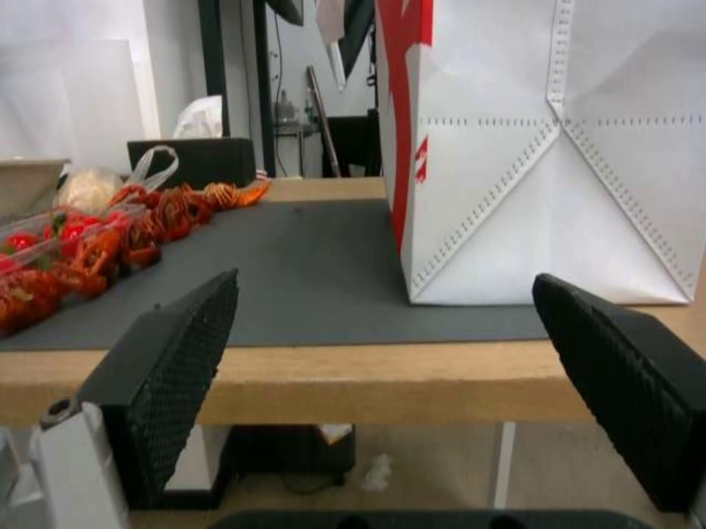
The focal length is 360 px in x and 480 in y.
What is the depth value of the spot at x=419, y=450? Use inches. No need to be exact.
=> 51 in
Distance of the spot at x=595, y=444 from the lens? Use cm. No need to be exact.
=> 133 cm
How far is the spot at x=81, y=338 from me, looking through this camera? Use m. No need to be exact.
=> 0.24 m
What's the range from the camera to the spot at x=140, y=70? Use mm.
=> 785 mm
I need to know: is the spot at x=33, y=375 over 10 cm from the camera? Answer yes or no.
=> yes
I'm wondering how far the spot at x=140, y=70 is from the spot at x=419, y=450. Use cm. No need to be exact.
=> 121 cm
